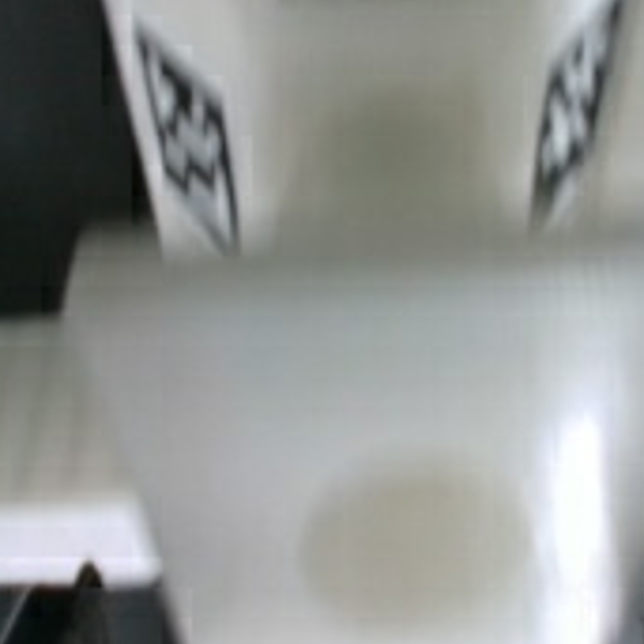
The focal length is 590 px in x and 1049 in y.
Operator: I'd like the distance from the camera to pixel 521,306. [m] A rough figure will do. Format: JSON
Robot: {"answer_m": 0.05}
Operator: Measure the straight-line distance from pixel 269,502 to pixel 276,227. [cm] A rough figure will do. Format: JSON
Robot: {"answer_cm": 3}
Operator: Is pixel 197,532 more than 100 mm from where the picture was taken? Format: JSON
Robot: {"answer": false}
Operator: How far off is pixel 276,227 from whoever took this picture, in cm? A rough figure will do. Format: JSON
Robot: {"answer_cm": 9}
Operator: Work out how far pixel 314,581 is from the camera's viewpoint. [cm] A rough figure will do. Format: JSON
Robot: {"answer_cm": 8}
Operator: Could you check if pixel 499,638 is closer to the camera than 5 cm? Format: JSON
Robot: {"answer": false}
